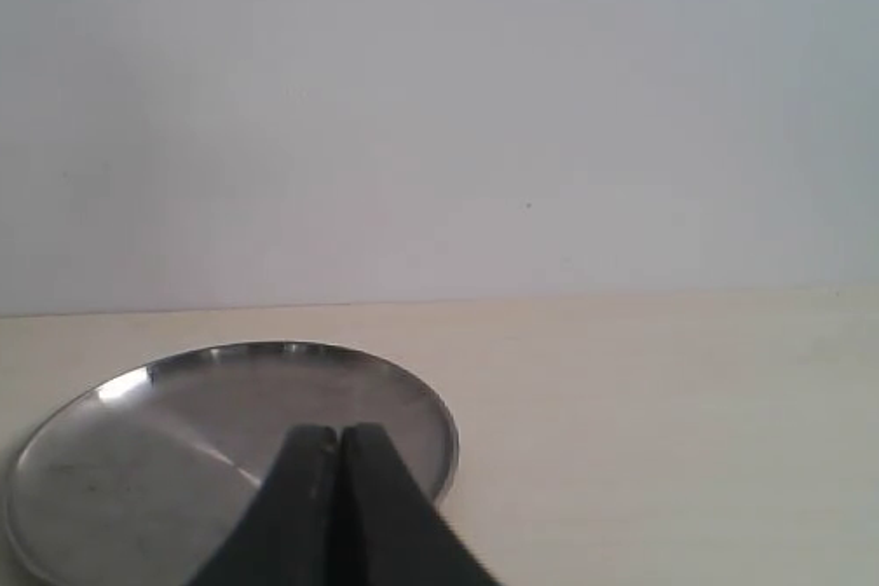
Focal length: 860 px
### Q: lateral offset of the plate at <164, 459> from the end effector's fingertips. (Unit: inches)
4 in to the left

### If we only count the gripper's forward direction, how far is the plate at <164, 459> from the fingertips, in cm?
33 cm

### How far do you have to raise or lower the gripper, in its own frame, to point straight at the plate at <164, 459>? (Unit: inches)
9 in down

